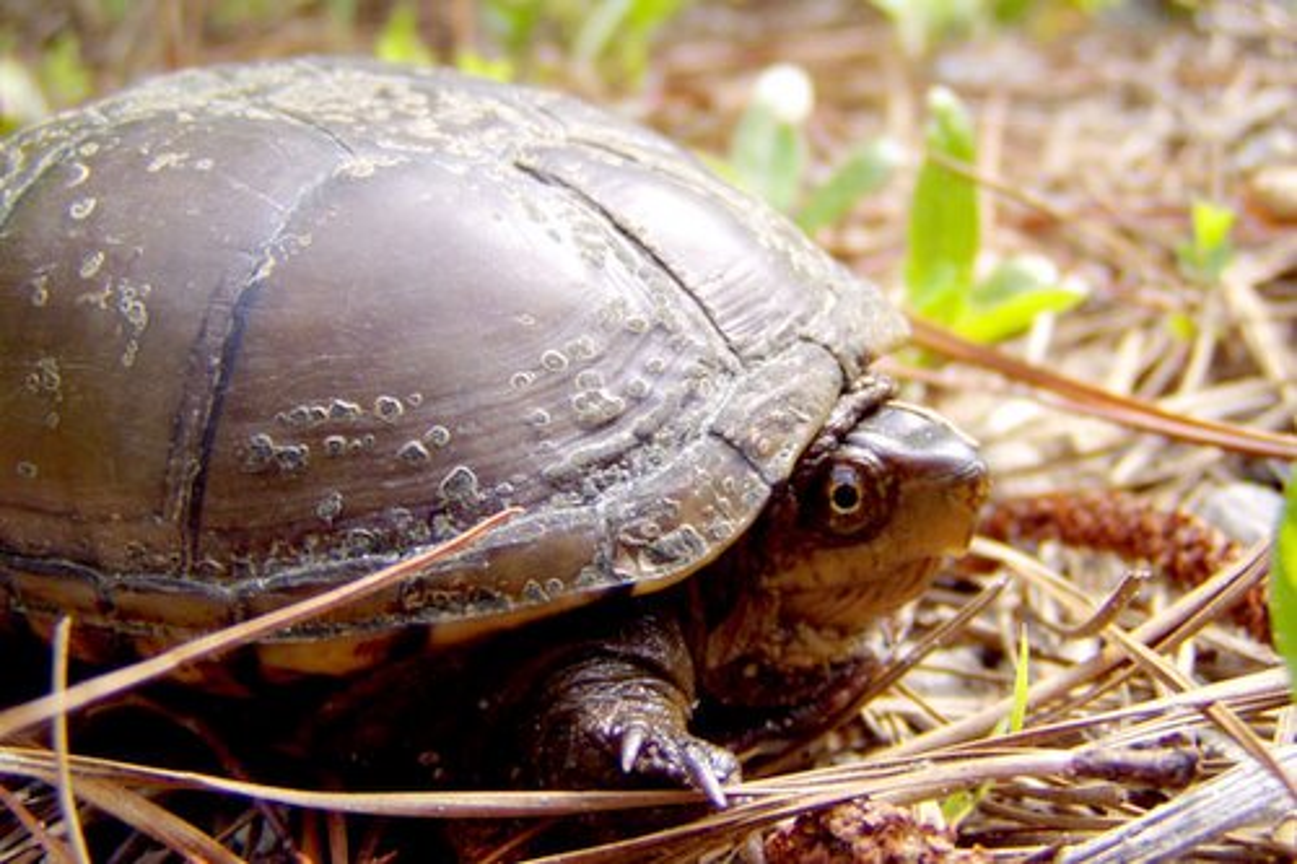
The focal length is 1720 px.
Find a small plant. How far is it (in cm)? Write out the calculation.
Position in the image: (961, 245)
Edge pixels: (929, 94), (1005, 338)
Span in pixels = sqrt((1005 - 929)^2 + (338 - 94)^2) = 256 px
Real span: about 3.1 cm
Distance from the camera = focal length * real span / span in pixels = 1720 * 3.1 / 256 = 20.8 cm
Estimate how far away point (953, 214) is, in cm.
21.0
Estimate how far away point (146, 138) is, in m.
0.16
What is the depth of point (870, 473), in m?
0.15
